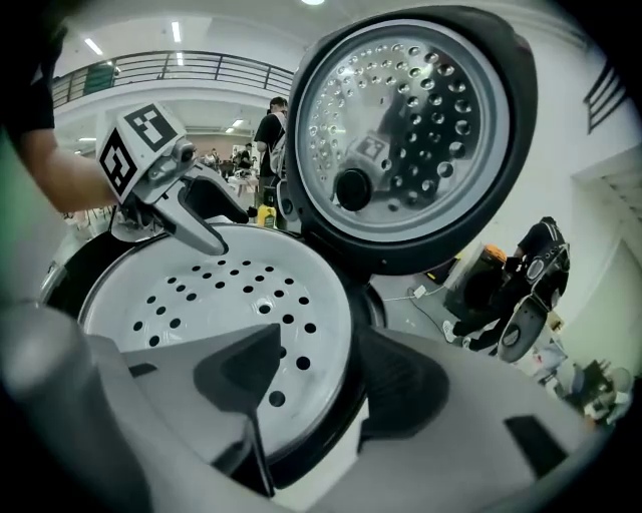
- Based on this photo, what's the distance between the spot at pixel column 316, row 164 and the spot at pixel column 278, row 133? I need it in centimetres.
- ~133.6 centimetres
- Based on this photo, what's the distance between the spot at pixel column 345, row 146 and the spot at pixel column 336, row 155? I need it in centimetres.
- ~1.5 centimetres
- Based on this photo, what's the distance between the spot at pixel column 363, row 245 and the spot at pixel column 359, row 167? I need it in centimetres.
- ~8.1 centimetres
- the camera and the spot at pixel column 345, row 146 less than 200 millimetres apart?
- yes
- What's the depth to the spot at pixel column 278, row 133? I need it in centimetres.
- ~107.9 centimetres
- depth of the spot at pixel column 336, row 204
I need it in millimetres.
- ~172 millimetres
